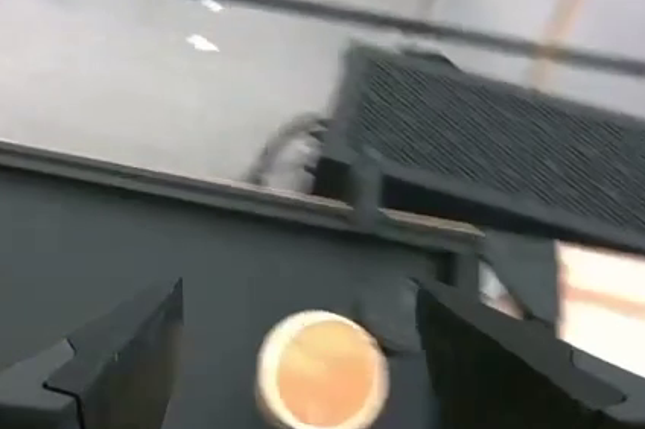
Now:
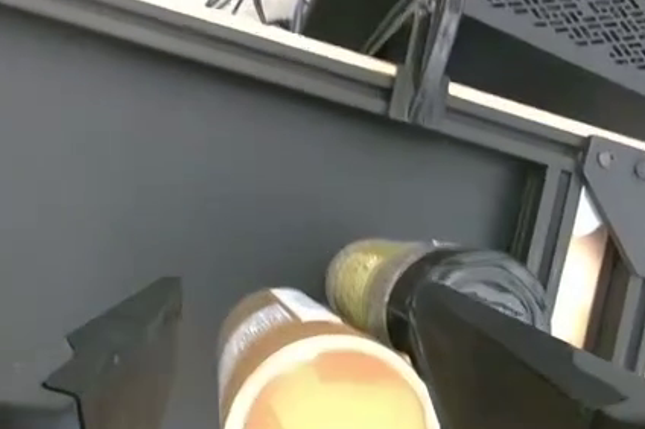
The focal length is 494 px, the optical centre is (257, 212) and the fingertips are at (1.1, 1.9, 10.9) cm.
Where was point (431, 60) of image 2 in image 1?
[365, 196]
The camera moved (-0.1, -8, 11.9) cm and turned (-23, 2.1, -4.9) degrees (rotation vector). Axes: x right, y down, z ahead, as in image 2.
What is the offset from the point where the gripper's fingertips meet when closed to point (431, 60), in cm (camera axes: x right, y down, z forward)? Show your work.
In image 1: (365, 196)
Lens distortion: small
Without the rotation = (365, 196) rotated by (23, -2.1, 4.9) degrees = (366, -6)
Parallax in y = -6 - 60 = -66 px
Pixels from centre = -6 - 212 = -218 px
Depth = (focal length * move down - pixels from centre * move ahead) / parallax = (494 * (-8) - (-218) * 11.9) / (-66) = (-3952 - (-2594.2)) / (-66) = -1357.8 / (-66) = 20.6 cm
Right of the camera = (x - centre x) * depth / focal length = (431 - 257) * 20.6 / 494 = 7.3 cm
Down from the camera = (y - centre y) * depth / focal length = (60 - 212) * 20.6 / 494 = -6.3 cm
From the fingertips = (right, down, depth) - fingertips = (7.3, -6.3, 20.6) - (1.1, 1.9, 10.9) = (6.2, -8.2, 9.7) cm
Would closing now pinch that exact spot? no
